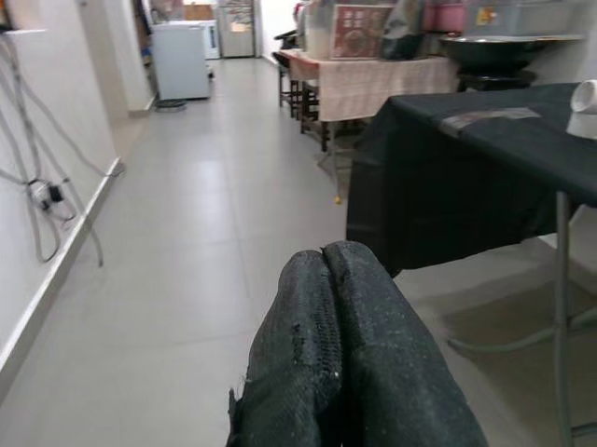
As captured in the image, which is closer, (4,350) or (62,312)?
(4,350)

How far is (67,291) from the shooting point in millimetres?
1212

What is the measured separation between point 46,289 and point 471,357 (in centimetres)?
122.2

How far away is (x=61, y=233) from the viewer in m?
1.281

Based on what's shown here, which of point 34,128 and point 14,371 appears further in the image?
point 34,128

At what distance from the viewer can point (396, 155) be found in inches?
32.45

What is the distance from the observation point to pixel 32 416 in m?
0.860

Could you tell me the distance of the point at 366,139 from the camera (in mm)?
851

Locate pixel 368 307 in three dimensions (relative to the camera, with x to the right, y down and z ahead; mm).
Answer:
(11, 15, 68)

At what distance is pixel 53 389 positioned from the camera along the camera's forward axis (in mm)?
915

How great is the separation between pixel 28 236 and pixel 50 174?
26.1 cm

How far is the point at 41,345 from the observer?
1031 millimetres

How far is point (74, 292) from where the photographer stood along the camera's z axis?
120.7 cm

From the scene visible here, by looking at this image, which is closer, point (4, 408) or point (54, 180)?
point (4, 408)

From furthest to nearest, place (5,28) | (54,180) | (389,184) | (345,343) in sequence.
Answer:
(54,180) > (5,28) > (389,184) > (345,343)

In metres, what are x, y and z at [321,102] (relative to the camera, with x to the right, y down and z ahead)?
(0.056, -0.421, 1.340)

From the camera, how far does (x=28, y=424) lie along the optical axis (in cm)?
84.5

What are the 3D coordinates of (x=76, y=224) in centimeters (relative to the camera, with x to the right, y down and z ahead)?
(-85.1, 0.9, 140.4)

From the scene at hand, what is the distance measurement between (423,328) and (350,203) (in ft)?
2.862

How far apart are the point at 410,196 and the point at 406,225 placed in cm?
7.7

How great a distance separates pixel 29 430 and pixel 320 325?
107.3 centimetres

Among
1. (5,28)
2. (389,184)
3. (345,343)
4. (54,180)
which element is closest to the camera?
(345,343)

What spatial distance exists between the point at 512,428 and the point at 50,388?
1.061 m
